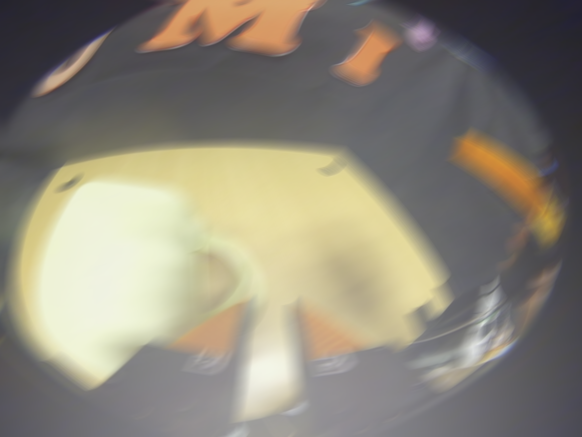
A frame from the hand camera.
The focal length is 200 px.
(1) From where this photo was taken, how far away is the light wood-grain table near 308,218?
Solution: About 45.7 cm
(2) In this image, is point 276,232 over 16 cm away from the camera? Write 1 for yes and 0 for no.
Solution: 1
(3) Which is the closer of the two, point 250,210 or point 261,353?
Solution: Point 261,353
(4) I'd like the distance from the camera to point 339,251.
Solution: About 42.1 cm
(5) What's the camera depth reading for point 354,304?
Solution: About 34.4 cm
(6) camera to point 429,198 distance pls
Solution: About 63.1 cm
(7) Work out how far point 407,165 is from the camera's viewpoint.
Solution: About 60.4 cm
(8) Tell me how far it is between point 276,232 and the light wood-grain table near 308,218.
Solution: About 9.5 cm
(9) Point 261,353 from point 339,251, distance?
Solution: About 28.7 cm
